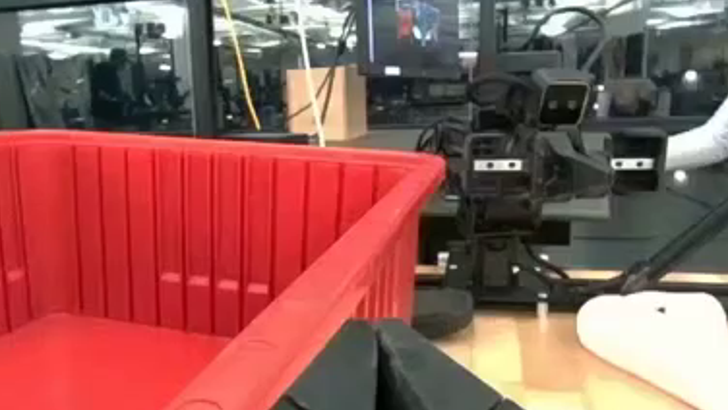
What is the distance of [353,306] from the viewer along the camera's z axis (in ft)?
0.719

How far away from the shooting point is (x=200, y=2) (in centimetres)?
124.4

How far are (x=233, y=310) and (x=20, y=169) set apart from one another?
0.264 m

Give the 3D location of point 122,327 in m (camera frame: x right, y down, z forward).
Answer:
(-0.260, 0.132, 0.650)

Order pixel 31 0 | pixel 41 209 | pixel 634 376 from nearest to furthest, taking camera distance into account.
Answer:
pixel 634 376 → pixel 41 209 → pixel 31 0

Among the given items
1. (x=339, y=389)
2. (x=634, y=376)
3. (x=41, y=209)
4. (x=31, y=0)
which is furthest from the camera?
(x=31, y=0)

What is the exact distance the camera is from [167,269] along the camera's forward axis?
63.8 centimetres

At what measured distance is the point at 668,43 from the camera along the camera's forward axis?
4011 mm

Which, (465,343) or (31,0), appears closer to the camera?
(465,343)

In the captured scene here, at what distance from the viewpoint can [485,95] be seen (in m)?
0.676

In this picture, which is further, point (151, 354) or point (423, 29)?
point (423, 29)

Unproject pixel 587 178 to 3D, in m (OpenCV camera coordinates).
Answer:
(0.191, -0.022, 0.558)

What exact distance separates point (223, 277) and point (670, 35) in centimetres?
407.4

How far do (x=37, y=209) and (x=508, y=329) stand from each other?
52.5 cm

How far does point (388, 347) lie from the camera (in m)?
0.090

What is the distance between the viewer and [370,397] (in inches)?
2.92

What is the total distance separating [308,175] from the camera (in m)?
0.588

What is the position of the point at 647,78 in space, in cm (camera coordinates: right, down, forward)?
(175.2, -78.2, 407.3)

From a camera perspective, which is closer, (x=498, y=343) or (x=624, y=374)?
(x=624, y=374)

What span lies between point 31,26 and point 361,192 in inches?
188.98

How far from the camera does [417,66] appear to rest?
1.227 m

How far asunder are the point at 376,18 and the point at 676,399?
742 millimetres

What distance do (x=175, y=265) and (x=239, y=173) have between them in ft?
0.408
